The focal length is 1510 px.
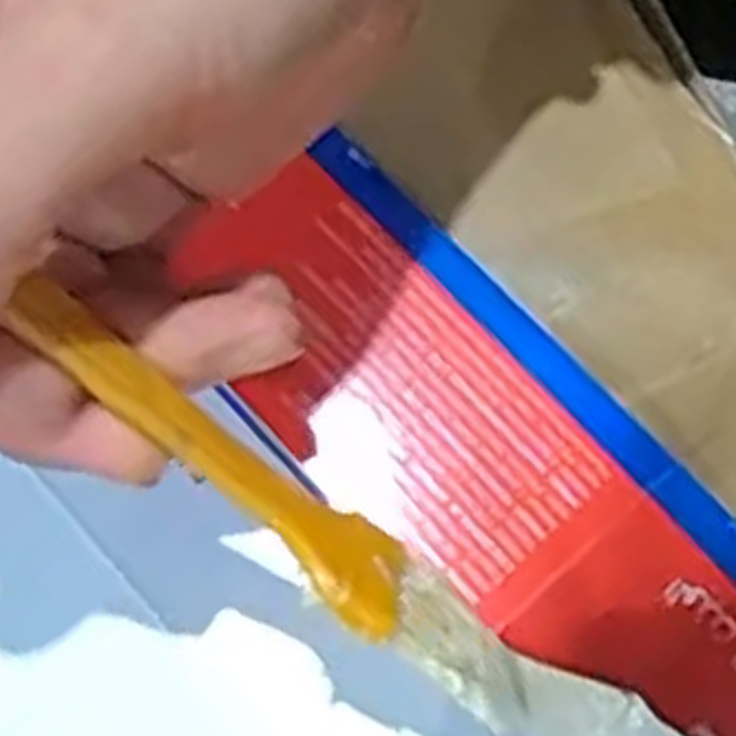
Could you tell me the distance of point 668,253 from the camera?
0.308m

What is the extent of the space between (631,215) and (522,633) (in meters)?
0.091

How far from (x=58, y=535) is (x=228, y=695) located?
0.137 feet

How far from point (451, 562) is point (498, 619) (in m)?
0.013

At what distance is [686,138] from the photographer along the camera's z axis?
1.043 feet

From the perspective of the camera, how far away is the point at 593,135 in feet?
1.044

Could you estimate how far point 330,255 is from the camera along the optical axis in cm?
29.6

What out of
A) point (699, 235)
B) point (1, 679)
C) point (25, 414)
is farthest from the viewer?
point (699, 235)

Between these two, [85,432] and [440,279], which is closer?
[85,432]

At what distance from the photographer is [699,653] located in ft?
0.893

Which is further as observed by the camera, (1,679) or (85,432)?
(1,679)

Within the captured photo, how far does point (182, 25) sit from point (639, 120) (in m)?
0.147

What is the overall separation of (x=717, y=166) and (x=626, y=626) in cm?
10.2

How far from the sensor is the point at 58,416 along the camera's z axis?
0.723ft

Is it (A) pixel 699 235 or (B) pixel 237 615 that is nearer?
(B) pixel 237 615

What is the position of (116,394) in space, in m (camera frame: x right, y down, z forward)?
(-0.037, 0.004, 0.224)

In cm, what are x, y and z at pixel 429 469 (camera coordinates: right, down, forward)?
(1.2, 1.9, 28.1)

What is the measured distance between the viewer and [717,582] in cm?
27.6

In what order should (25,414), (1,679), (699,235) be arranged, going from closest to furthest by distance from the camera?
(25,414), (1,679), (699,235)

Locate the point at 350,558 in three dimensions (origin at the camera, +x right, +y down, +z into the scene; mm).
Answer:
(-3, 29, 238)

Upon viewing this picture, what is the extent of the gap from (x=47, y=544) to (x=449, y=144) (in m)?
0.116

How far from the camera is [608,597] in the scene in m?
0.274

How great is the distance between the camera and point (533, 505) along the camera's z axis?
0.279 meters
